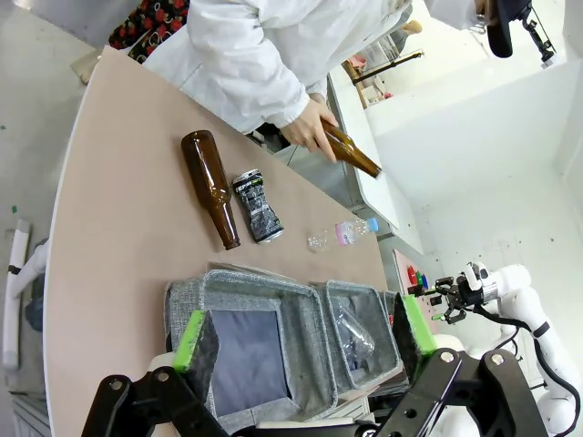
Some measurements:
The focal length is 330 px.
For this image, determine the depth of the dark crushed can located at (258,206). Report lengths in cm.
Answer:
59.3 cm
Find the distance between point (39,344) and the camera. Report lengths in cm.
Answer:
71.7 cm
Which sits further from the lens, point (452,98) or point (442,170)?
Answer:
Point (442,170)
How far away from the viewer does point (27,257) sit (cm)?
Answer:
80.9 cm
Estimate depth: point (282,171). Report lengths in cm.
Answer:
81.3 cm
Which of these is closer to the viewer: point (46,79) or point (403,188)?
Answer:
Point (46,79)
